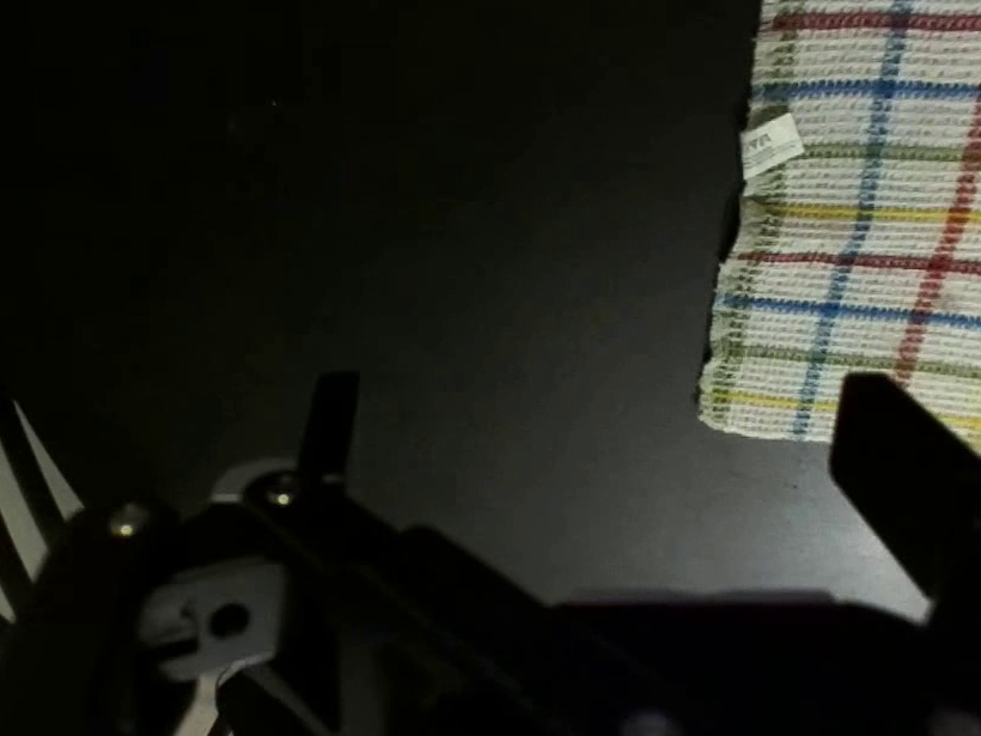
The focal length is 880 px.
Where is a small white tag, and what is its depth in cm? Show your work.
Position in the image: (768, 144)
Edge pixels: (742, 157), (797, 132)
Size in pixels = sqrt((797 - 742)**2 + (157 - 132)**2) = 60 px
Physical size ~ 2.7 cm
Depth = focal length * physical size / size in pixels = 880 * 2.7 / 60 = 39.6 cm
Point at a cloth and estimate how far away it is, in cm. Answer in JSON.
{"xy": [966, 255], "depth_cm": 41.7}
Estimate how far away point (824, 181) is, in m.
0.415
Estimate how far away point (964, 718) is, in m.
0.070
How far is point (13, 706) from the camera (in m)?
0.079
